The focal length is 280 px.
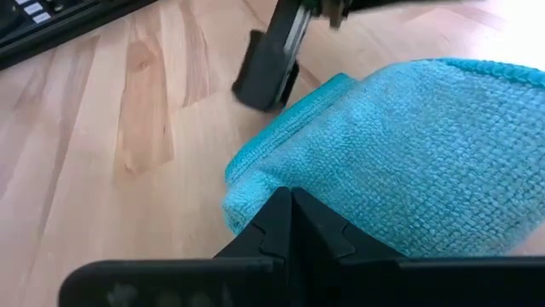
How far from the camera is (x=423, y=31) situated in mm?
163

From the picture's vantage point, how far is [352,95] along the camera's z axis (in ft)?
0.38

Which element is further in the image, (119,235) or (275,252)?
(119,235)

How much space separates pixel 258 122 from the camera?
154 millimetres

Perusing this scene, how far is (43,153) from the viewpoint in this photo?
19.8 cm

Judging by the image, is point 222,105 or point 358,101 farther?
point 222,105

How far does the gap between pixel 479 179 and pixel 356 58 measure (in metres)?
0.10

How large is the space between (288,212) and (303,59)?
0.414 ft

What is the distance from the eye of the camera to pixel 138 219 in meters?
0.14

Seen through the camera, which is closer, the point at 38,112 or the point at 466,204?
the point at 466,204

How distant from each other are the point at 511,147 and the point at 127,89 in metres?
0.24

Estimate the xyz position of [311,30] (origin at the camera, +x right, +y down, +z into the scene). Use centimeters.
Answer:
(2.9, -8.8, 19.7)

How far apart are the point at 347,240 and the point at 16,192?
21.5cm

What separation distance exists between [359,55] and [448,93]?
7.6 cm

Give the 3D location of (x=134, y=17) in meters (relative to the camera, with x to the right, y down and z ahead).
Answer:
(-0.162, -0.160, 0.324)

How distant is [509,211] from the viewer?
0.08 metres

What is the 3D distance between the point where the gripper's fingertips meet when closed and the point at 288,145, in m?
0.02

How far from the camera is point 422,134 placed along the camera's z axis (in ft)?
0.31

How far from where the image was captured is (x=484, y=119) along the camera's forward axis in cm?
9.1

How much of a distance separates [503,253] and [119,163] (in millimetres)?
185

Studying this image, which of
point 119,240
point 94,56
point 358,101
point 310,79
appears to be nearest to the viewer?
point 358,101

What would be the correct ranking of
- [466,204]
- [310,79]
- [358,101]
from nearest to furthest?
[466,204], [358,101], [310,79]

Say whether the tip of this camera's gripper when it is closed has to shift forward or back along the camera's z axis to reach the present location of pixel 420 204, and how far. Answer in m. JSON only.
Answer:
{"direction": "back", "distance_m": 0.022}

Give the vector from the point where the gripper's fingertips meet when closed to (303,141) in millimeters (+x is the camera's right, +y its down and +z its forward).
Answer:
(2, -23, 1)

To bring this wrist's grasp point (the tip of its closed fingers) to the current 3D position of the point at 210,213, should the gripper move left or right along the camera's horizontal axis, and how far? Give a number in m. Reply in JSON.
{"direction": "left", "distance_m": 0.038}

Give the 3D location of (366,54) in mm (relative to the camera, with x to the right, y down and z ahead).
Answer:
(57, -59, 164)

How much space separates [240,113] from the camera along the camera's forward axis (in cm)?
16.3
